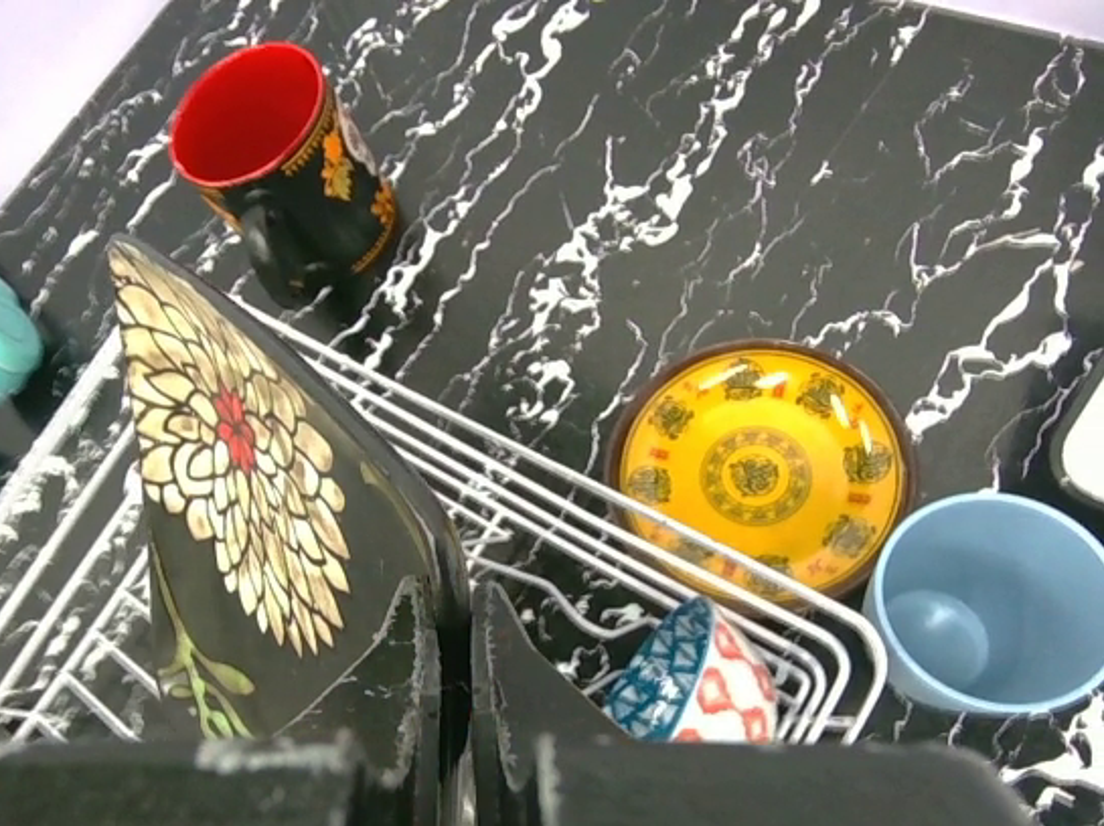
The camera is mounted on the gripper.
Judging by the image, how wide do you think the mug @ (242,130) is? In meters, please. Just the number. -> 0.100
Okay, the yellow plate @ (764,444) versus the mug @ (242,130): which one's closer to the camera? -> yellow plate
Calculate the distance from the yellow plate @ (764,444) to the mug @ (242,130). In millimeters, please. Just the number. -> 385
